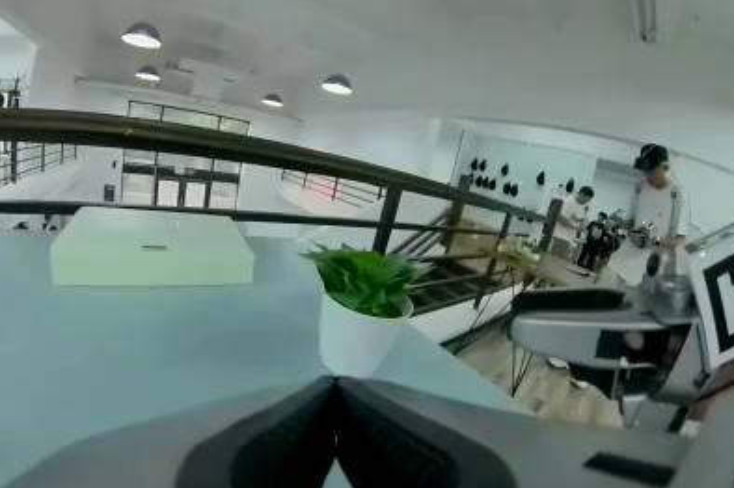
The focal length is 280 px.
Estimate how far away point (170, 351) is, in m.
0.28
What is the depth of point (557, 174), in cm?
404.6
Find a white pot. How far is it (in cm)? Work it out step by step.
Location: (354, 343)
Edges: (321, 333), (395, 340)
Size in the image = sqrt((395 - 321)^2 + (340 - 333)^2) = 74 px
True size: about 8.2 cm
Distance = focal length * true size / size in the image = 280 * 8.2 / 74 = 31.0 cm
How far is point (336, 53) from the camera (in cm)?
497.6
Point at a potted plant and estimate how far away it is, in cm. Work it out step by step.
Location: (367, 308)
Edges: (321, 312), (410, 312)
Size in the image = 410 - 321 = 89 px
True size: about 10.0 cm
Distance = focal length * true size / size in the image = 280 * 10.0 / 89 = 31.5 cm
